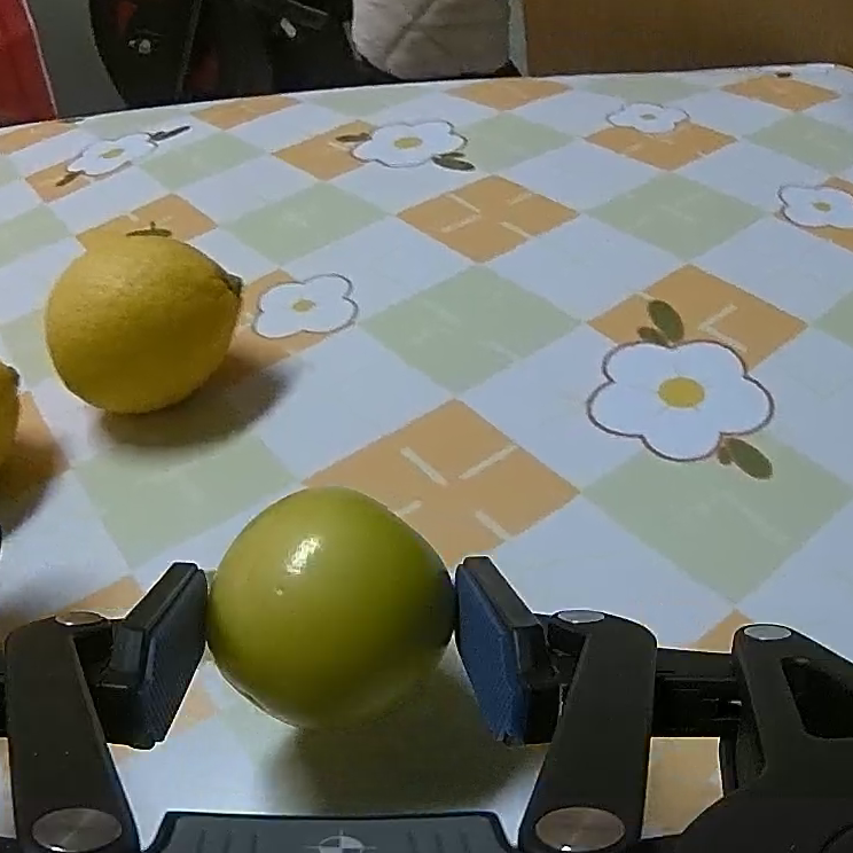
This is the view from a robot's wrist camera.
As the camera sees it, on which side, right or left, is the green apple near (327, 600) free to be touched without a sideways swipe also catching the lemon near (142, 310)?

right

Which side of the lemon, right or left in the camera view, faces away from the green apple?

left

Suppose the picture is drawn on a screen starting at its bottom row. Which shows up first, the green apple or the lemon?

the green apple

